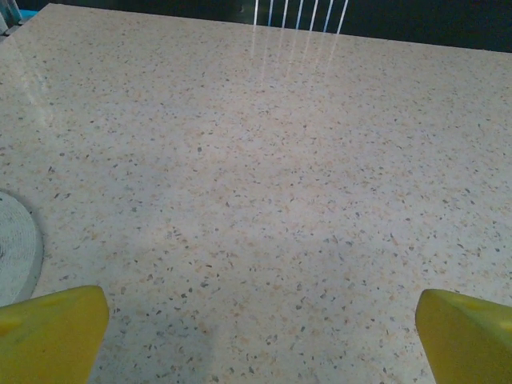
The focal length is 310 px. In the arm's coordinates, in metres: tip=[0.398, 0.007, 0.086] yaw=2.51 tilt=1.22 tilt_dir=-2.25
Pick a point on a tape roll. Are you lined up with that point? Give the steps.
Tape roll: pixel (16, 256)
Going straight down, the gripper lands at: (242, 368)
Gap right in the image ≈ -0.122 m
Gap up in the image ≈ 0.045 m
Image right, in the arm's axes = (cos(yaw), sin(yaw)) = (cos(2.51), sin(2.51)) = (-0.807, 0.590)
Image up, in the arm's axes = (-sin(yaw), cos(yaw)) = (-0.590, -0.807)
Move = gap right × image right + gap up × image up = -0.122 × (-0.807, 0.590) + 0.045 × (-0.590, -0.807) = (0.072, -0.108) m
Goal = tip + move = (0.398, 0.007) + (0.072, -0.108) = (0.470, -0.101) m
Distance to move = √(0.072² + (-0.108)²) = 0.130 m
Lined up (within 0.02 m)? 0.130 ≥ 0.02, so no
